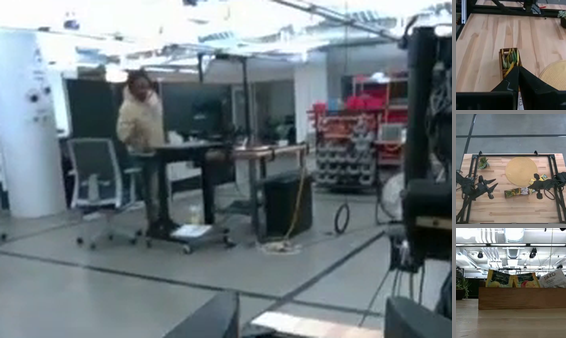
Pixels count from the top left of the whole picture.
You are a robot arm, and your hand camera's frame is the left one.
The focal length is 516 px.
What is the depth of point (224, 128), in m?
4.724
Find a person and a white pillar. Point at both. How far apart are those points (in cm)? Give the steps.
Person: at (141, 119), depth ≈ 460.5 cm
White pillar: at (21, 119), depth ≈ 582.7 cm
Difference in the image plane ≈ 171.2 cm
Depth difference = 582.7 − 460.5 = 122.2 cm
Distance = √(difference in the image plane² + depth difference²) = √(171.2² + 122.2²) = 210.3 cm
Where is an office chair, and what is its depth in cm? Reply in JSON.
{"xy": [97, 183], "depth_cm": 506.4}
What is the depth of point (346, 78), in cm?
608.9
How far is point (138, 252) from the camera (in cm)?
477.8
